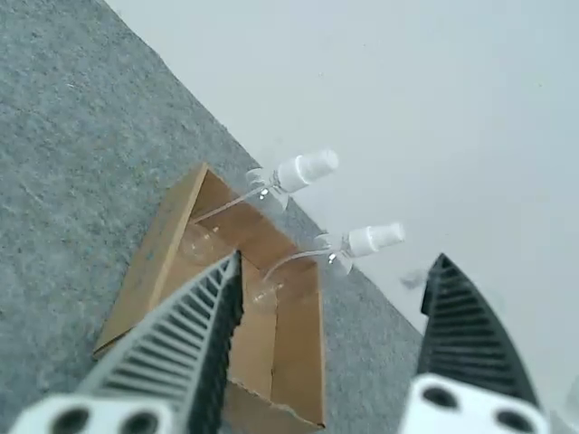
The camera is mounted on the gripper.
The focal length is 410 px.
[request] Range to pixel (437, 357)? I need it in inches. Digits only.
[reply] 3.4
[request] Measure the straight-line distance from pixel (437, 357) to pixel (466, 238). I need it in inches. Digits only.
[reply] 22.1
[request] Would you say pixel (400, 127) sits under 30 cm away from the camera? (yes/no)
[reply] No
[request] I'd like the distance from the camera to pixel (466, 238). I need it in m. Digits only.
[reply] 0.597
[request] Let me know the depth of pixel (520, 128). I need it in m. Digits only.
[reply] 0.498
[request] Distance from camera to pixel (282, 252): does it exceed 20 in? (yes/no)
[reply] No
